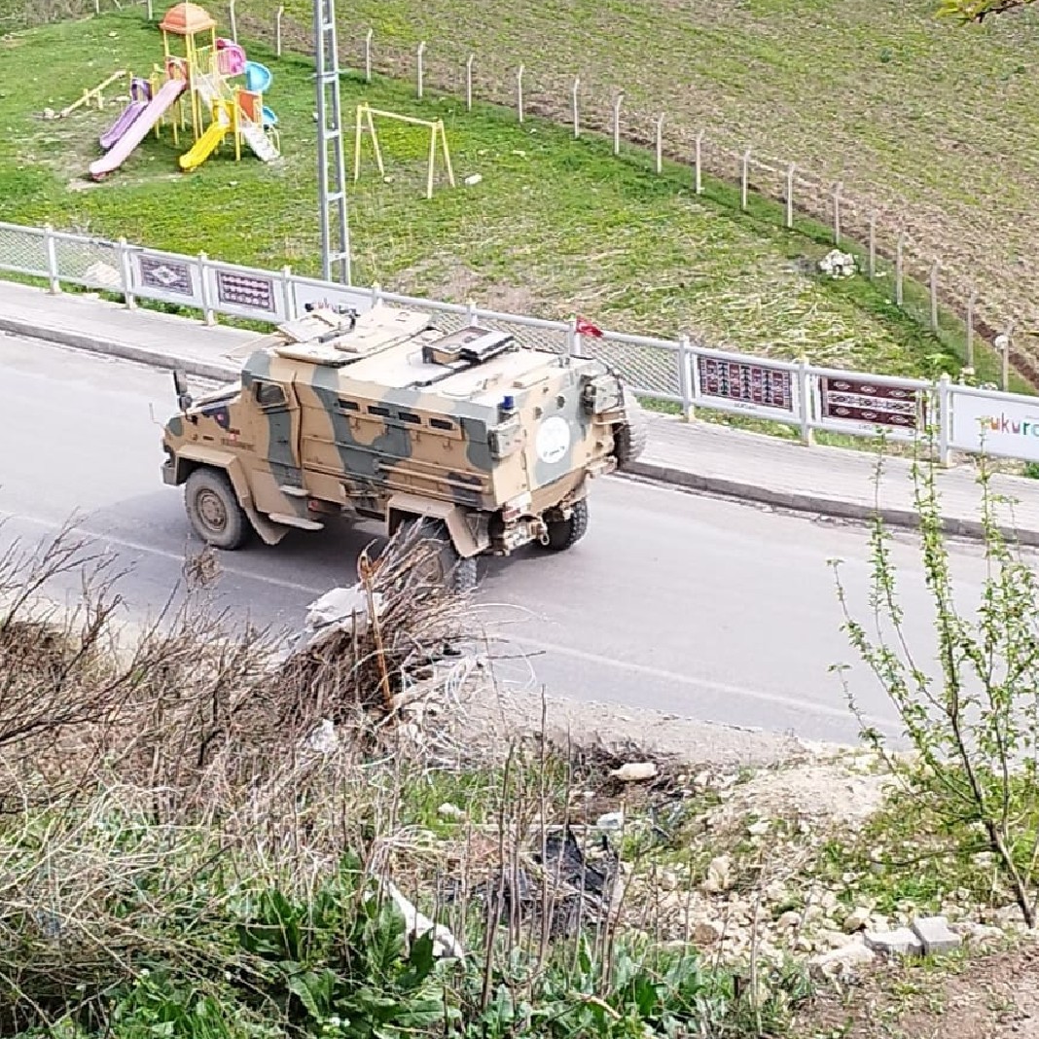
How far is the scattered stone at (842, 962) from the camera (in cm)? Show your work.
Opposite edges: (812, 975), (872, 950)
Actual span ~ 31.4 cm
Span in the image = sqrt((872 - 812)**2 + (975 - 950)**2) = 65 px
Focal length ~ 1970 px
Distance from the camera = focal length * actual span / span in the image = 1970 * 31.4 / 65 = 951.7 cm
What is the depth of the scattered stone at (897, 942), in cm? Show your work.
Opposite edges: (865, 944), (919, 940)
Actual span ~ 26.4 cm
Span in the image = sqrt((919 - 865)**2 + (944 - 940)**2) = 54 px
Distance from the camera = focal length * actual span / span in the image = 1970 * 26.4 / 54 = 963.1 cm
